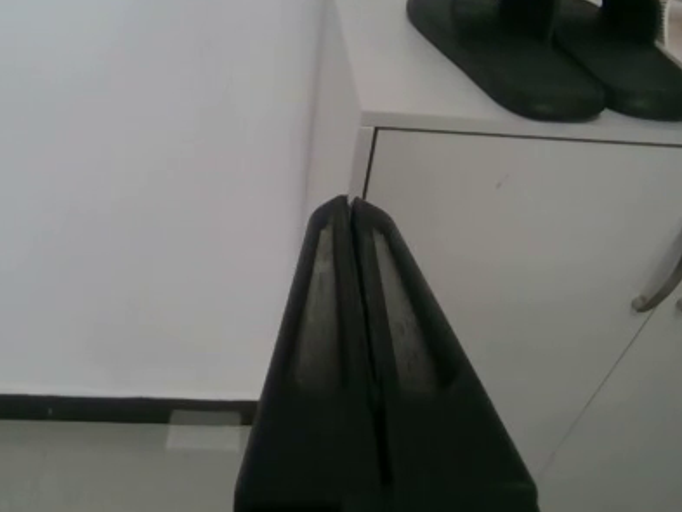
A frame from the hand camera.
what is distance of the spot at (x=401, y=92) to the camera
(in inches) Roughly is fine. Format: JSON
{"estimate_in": 10}

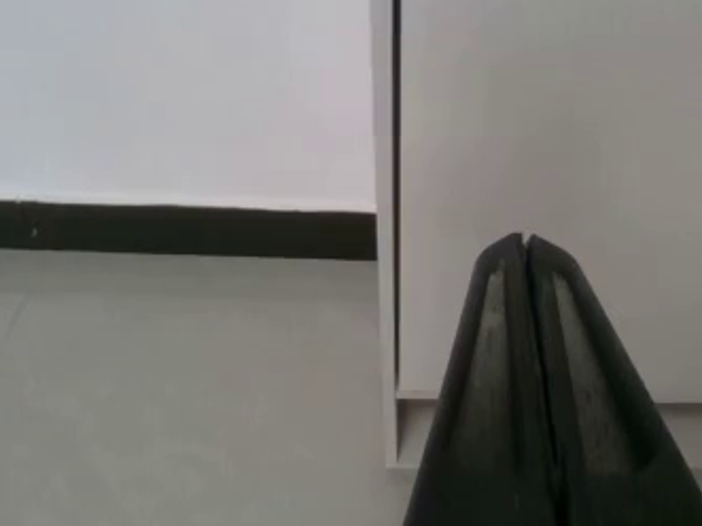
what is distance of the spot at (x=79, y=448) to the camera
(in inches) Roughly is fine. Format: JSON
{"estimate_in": 20}

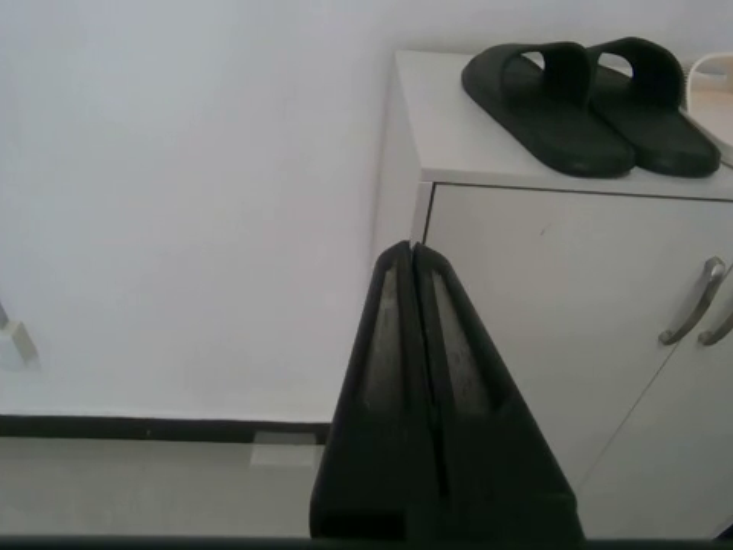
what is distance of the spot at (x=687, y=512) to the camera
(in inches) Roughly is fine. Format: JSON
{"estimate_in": 20}

